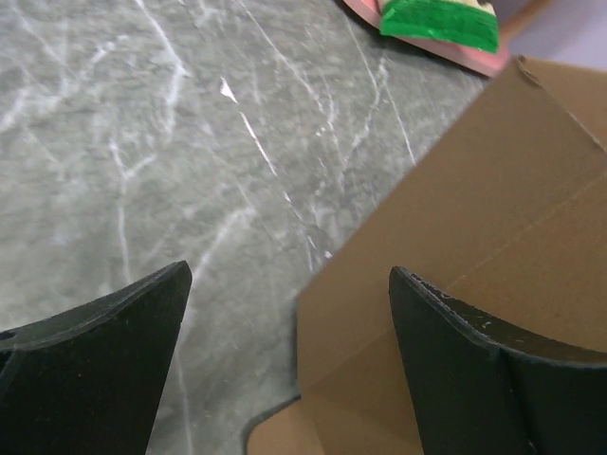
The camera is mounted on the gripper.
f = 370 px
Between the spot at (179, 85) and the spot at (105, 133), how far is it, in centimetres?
8 centimetres
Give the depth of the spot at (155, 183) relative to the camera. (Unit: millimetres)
246 millimetres
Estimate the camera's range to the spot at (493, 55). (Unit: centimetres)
60 centimetres
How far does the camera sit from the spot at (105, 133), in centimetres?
24 centimetres
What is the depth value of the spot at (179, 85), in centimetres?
29 centimetres
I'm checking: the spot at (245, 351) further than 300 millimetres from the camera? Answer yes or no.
No
